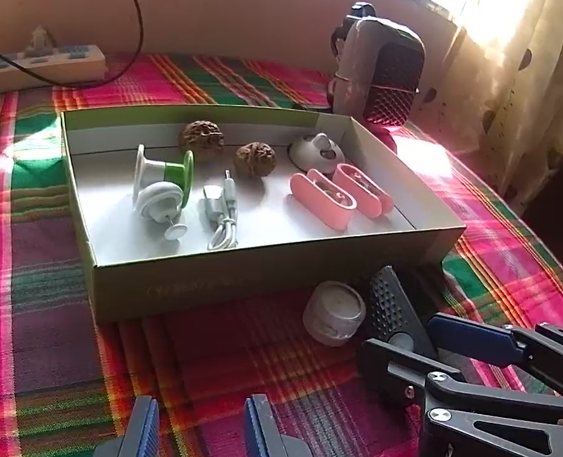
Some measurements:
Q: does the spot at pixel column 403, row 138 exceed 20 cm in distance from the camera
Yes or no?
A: yes
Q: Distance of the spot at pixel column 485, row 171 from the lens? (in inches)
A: About 32.2 in from the camera.
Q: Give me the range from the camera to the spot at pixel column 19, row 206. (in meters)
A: The depth is 0.186 m.
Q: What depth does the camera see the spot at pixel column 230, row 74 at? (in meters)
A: Close to 0.481 m.
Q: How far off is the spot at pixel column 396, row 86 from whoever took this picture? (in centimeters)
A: The depth is 39.8 cm.
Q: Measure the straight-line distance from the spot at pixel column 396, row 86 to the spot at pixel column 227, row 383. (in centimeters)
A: About 36.7 cm apart.
